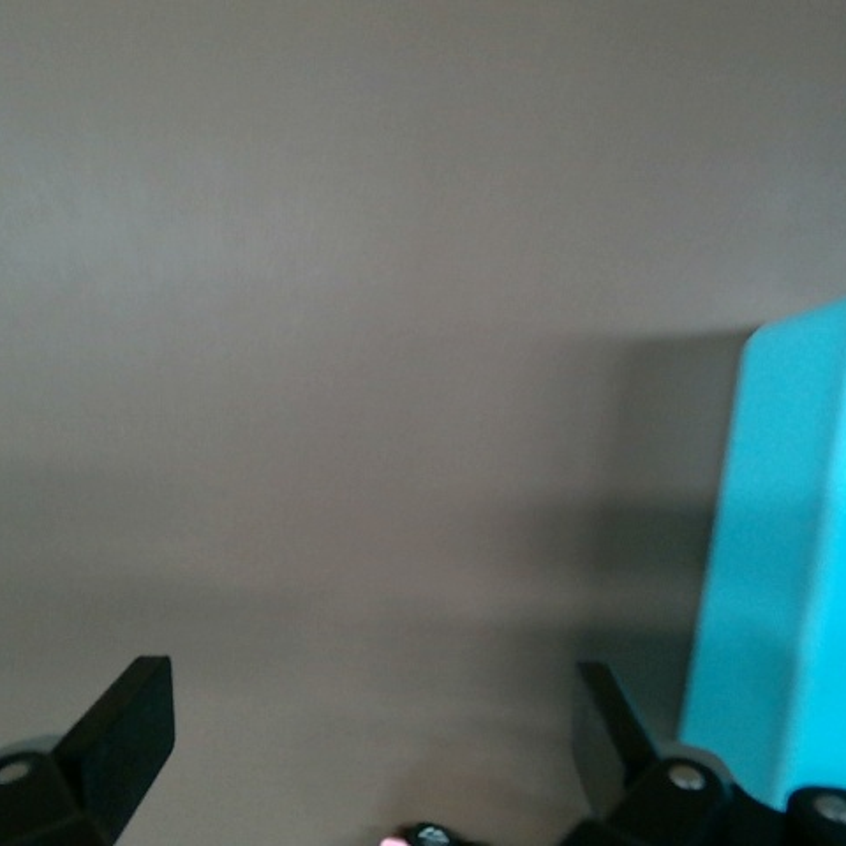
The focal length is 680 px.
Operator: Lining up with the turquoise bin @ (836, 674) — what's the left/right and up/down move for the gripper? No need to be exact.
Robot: 20 centimetres right and 7 centimetres down to line up with the turquoise bin @ (836, 674).
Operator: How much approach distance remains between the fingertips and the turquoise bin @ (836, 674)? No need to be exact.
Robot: Around 14 centimetres forward.
